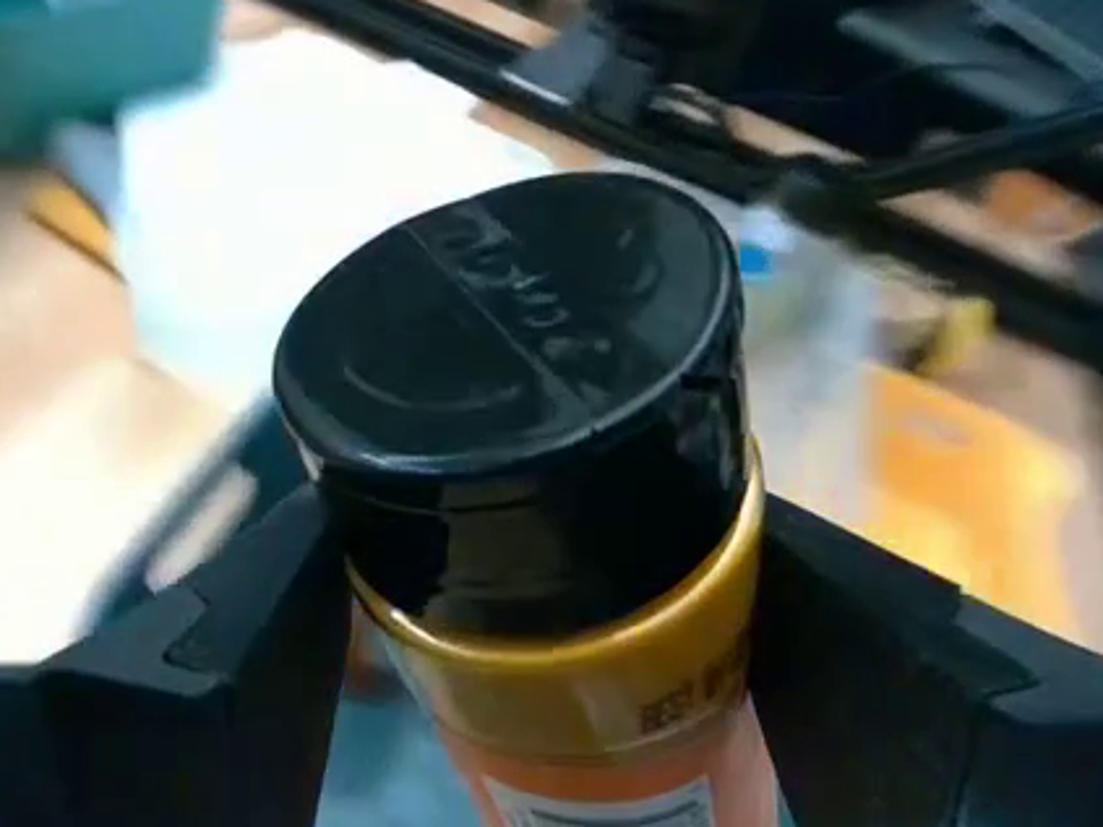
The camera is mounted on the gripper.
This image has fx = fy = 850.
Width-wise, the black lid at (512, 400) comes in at 38 mm.
